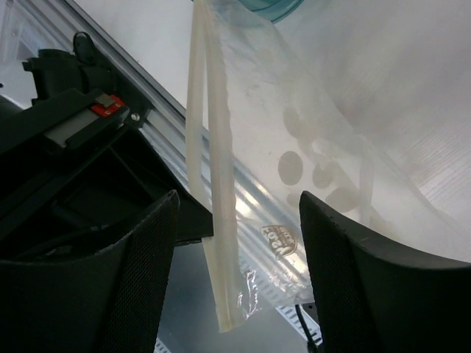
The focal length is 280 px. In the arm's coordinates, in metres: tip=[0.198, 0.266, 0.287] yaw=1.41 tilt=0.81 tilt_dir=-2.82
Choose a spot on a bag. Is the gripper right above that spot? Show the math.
Bag: pixel (278, 135)
Spot straight below the gripper: (323, 136)
Error right in the picture: about -0.065 m
Error up in the picture: about -0.001 m
Picture right, in the arm's axes = (cos(yaw), sin(yaw)) = (cos(1.41), sin(1.41)) = (0.160, 0.987)
Picture up, in the arm's axes = (-sin(yaw), cos(yaw)) = (-0.987, 0.160)
Move = error right * picture right + error up * picture up = -0.065 * (0.160, 0.987) + (-0.001) * (-0.987, 0.160) = (-0.009, -0.064) m
Goal = tip + move = (0.198, 0.266) + (-0.009, -0.064) = (0.189, 0.202) m
Length of the move = sqrt((-0.009)^2 + (-0.064)^2) = 0.065 m
Lined up (within 0.02 m)? 0.065 >= 0.02, so no
